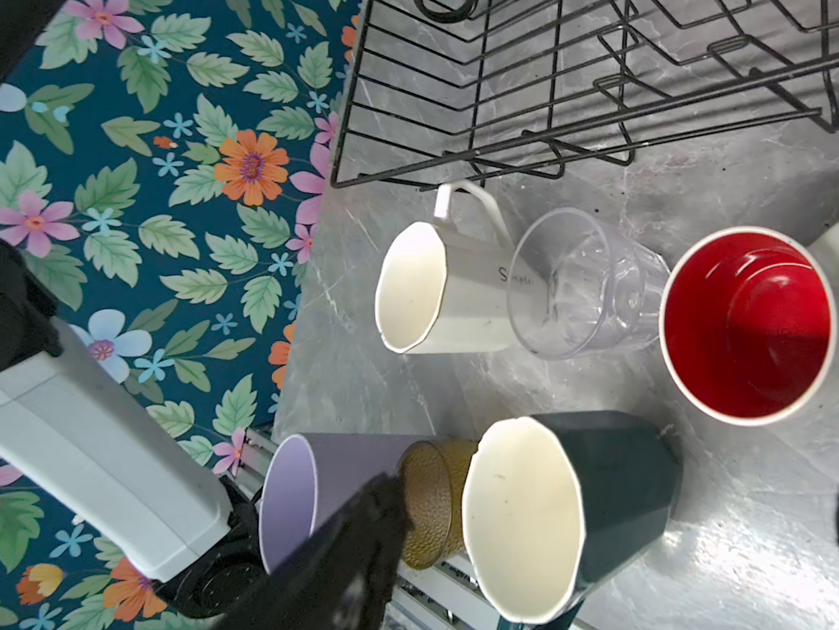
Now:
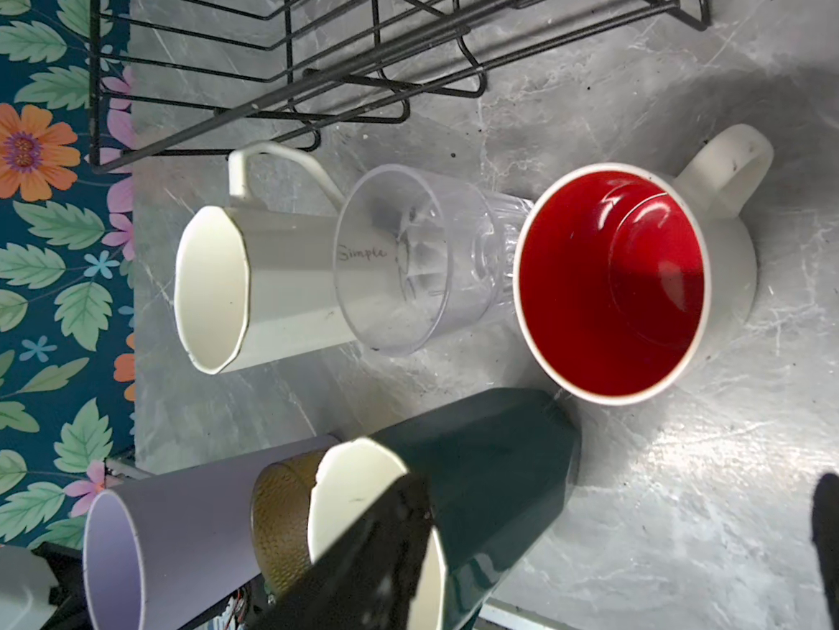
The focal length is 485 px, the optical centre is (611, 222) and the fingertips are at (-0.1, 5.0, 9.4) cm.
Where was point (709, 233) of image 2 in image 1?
[836, 297]
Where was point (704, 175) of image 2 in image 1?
[833, 247]
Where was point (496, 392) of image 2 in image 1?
[614, 413]
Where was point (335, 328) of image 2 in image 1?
[488, 335]
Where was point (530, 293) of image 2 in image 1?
[672, 325]
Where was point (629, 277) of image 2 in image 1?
[747, 330]
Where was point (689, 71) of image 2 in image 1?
[816, 165]
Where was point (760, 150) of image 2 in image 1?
out of view
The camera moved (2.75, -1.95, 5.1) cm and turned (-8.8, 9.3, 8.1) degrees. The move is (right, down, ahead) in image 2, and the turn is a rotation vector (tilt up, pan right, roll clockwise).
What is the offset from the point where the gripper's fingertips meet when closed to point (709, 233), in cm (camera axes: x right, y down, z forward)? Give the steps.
Same point in image 1: (836, 297)
Lens distortion: small, but non-square pixels can throw off triangulation
Estimated depth ≈ 17.0 cm
Right of the camera = (x - centre x) · depth / focal length = (709 - 611) · 17.0 / 485 = 3.4 cm
Down from the camera = (y - centre y) · depth / focal length = (233 - 222) · 17.0 / 485 = 0.4 cm
From the fingertips = (right, down, depth) - fingertips = (3.4, 0.4, 17.0) - (-0.1, 5.0, 9.4) = (3.5, -4.6, 7.6) cm
Would the fingertips close on that exact spot? no
